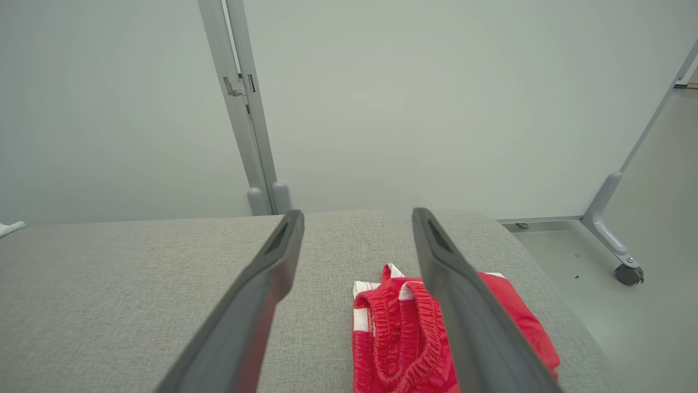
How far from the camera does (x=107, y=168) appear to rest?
0.62 m

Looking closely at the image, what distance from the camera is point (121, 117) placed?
1.817 feet

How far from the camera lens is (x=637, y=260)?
793 mm

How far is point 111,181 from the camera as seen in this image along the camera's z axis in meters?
0.64

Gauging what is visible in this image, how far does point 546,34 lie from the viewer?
0.51m

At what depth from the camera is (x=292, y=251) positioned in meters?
0.09

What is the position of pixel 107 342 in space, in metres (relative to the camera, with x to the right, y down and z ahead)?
(-0.220, 0.133, 0.237)

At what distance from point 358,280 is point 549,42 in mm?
592

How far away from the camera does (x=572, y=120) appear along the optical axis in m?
0.62

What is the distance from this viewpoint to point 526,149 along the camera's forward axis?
2.183 feet

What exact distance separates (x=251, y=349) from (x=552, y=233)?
1.08 meters

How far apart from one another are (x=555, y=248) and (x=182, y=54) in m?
1.09

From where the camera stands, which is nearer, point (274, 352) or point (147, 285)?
point (274, 352)

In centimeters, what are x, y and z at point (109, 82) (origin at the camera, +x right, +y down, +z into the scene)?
(-47.1, -22.4, 51.1)

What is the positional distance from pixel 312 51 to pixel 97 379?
0.54 meters

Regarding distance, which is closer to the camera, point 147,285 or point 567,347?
point 567,347

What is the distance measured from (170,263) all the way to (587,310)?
35.68 inches

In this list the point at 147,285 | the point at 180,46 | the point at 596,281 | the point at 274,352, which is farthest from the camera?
the point at 596,281

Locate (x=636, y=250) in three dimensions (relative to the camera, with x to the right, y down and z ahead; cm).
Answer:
(90.6, 16.9, 81.9)

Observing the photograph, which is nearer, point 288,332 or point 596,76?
point 288,332

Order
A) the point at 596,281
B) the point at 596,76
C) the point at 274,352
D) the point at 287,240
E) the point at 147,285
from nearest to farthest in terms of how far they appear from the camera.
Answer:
the point at 287,240
the point at 274,352
the point at 147,285
the point at 596,76
the point at 596,281

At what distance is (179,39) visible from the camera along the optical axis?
478 mm

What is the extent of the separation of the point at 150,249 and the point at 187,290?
10.4cm
